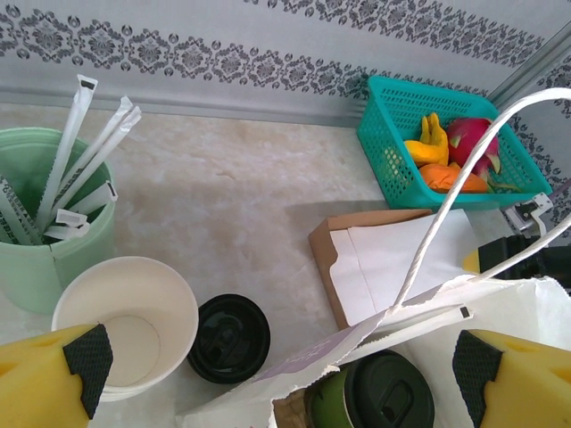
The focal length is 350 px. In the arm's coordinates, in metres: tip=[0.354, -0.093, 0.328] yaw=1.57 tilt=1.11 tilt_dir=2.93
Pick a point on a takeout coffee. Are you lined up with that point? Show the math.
Takeout coffee: at (384, 397)
Where the gripper would land if lowered straight down: (152, 426)
Gap right in the image ~ 0.173 m
Gap up in the image ~ 0.020 m
Image right, in the arm's axes = (cos(yaw), sin(yaw)) = (cos(1.57), sin(1.57)) = (0.001, 1.000)
Image up, in the arm's axes = (-sin(yaw), cos(yaw)) = (-1.000, 0.001)
Move = gap right * image right + gap up * image up = 0.173 * (0.001, 1.000) + 0.020 * (-1.000, 0.001) = (-0.020, 0.173) m
New position = tip + move = (0.354, -0.093) + (-0.020, 0.173) = (0.334, 0.080) m
Length of the move = sqrt((-0.020)**2 + 0.173**2) = 0.174 m
Lined up (within 0.02 m)? 0.174 >= 0.02, so no
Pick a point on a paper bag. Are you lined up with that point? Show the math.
Paper bag: at (517, 308)
Where the gripper would land if lowered straight down: (152, 426)
Gap right in the image ~ 0.210 m
Gap up in the image ~ 0.065 m
Image right, in the arm's axes = (cos(yaw), sin(yaw)) = (cos(1.57), sin(1.57)) = (0.001, 1.000)
Image up, in the arm's axes = (-sin(yaw), cos(yaw)) = (-1.000, 0.001)
Move = gap right * image right + gap up * image up = 0.210 * (0.001, 1.000) + 0.065 * (-1.000, 0.001) = (-0.065, 0.210) m
New position = tip + move = (0.354, -0.093) + (-0.065, 0.210) = (0.289, 0.117) m
Length of the move = sqrt((-0.065)**2 + 0.210**2) = 0.220 m
Lined up (within 0.02 m)? 0.220 >= 0.02, so no
